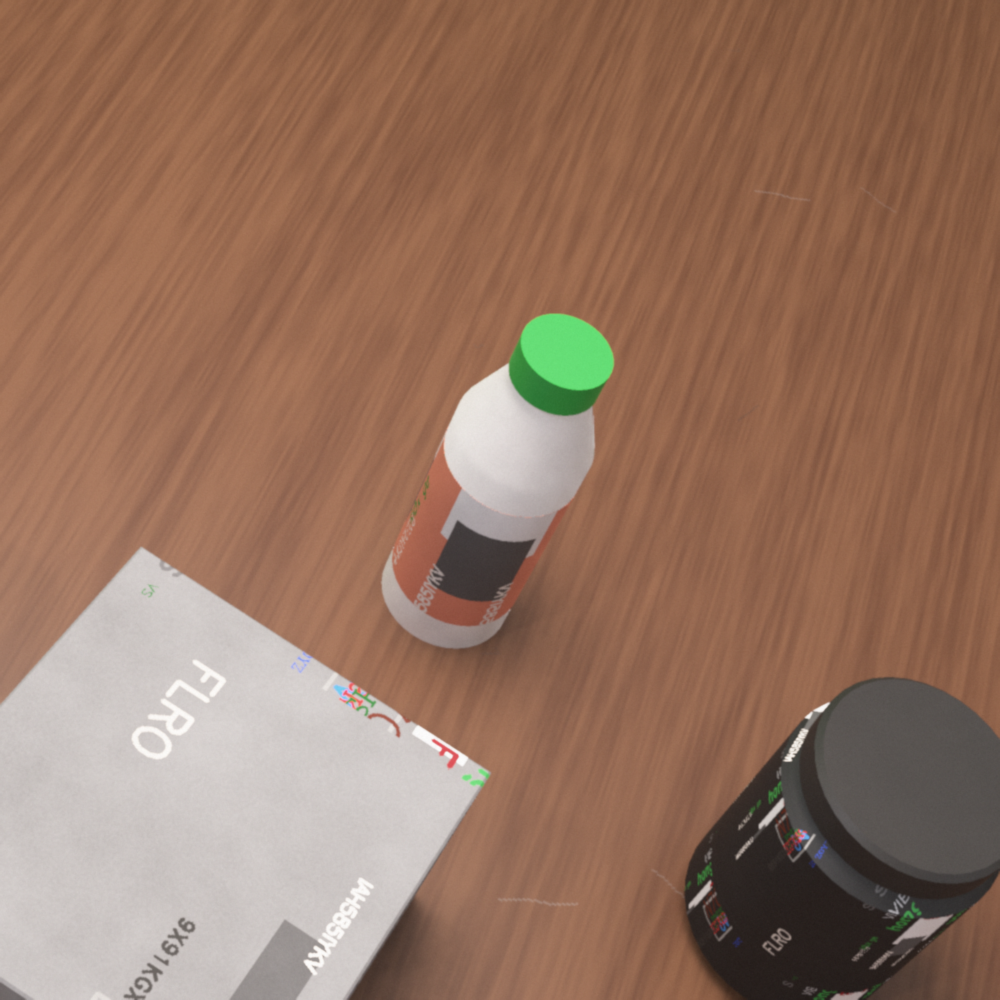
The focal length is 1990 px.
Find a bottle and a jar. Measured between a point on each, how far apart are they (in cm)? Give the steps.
Bottle: at (499, 486), depth ≈ 62.8 cm
Jar: at (850, 845), depth ≈ 58.0 cm
Difference across the image ≈ 14.7 cm
Depth difference = 62.8 - 58.0 = 4.8 cm
Straight-line distance = √(difference across the image² + depth difference²) = √(14.7² + 4.8²) = 15.5 cm
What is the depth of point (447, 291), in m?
0.802
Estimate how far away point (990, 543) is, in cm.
81.1
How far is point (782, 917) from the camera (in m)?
0.613
